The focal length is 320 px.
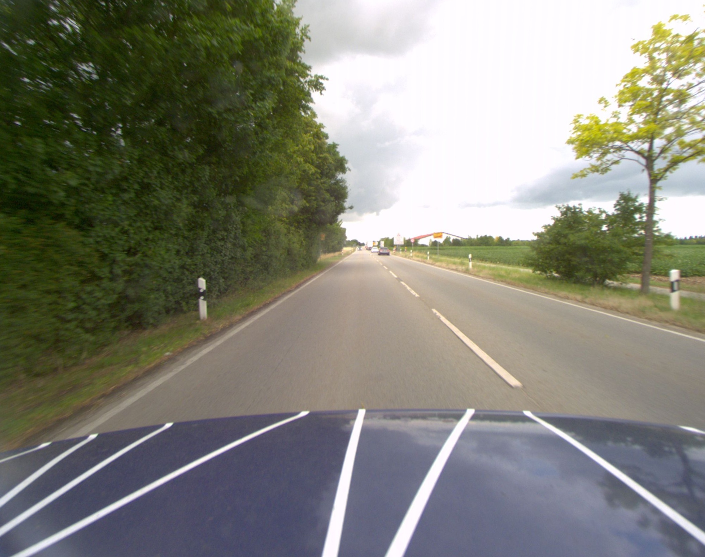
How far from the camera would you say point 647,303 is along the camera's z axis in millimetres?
8416

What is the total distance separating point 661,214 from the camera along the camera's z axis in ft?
26.4

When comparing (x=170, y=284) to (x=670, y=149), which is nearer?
(x=170, y=284)

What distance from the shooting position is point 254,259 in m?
11.9

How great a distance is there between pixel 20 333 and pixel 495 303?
9592 mm

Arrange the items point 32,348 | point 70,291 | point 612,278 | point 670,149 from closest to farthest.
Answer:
point 32,348
point 70,291
point 670,149
point 612,278

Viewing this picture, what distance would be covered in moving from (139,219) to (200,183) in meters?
1.84

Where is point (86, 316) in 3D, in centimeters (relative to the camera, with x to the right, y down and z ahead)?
(-395, 54, 499)

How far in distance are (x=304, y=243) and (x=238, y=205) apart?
749cm

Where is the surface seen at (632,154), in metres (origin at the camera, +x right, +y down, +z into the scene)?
(7.83, -3.48, 8.46)

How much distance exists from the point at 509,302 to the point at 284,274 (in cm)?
1044

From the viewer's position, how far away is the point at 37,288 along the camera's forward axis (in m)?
4.27

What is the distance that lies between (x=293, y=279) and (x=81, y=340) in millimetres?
11656

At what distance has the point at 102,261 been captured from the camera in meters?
5.11

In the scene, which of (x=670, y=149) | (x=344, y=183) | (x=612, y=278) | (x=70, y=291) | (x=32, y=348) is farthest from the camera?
(x=344, y=183)

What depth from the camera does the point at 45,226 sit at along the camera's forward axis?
4120 millimetres

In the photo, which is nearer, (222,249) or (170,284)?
(170,284)

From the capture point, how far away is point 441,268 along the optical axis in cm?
2312

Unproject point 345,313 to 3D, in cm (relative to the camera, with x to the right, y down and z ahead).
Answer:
(-16, 84, 814)

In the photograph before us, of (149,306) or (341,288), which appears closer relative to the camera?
(149,306)

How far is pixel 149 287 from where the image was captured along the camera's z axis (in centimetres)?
561

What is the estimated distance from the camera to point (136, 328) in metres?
6.34

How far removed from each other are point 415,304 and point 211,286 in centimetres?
562
